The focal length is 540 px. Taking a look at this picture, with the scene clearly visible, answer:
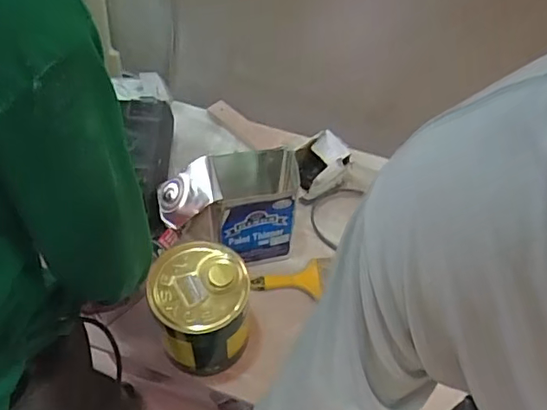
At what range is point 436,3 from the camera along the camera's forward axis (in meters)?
1.397

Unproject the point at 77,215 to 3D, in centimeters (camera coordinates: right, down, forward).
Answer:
(-16.6, 0.9, 45.3)

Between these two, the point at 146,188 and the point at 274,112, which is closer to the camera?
the point at 146,188

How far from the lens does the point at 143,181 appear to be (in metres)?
1.084

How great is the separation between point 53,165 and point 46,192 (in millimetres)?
30

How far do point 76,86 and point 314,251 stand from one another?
84.3 cm

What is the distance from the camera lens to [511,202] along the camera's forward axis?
0.253m

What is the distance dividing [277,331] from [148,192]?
383 mm

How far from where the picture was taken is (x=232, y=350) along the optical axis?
985 millimetres

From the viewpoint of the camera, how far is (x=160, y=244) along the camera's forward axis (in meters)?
1.082

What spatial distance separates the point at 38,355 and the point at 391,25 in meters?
1.214

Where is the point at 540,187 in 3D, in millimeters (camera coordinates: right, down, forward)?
(121, -8, 243)

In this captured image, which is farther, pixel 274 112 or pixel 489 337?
pixel 274 112

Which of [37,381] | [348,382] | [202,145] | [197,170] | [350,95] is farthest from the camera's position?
[350,95]

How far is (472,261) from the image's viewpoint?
0.872 feet

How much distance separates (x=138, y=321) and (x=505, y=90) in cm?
94.3

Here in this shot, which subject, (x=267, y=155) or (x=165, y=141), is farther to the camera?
(x=165, y=141)

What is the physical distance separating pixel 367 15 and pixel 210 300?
0.901 m

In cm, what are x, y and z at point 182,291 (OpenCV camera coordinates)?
(-14.7, 14.0, 85.9)

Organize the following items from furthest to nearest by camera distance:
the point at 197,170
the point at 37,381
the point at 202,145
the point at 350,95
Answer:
the point at 350,95
the point at 202,145
the point at 197,170
the point at 37,381

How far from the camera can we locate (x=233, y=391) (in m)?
0.979

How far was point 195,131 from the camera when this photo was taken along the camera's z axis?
1309 mm

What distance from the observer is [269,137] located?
4.463ft
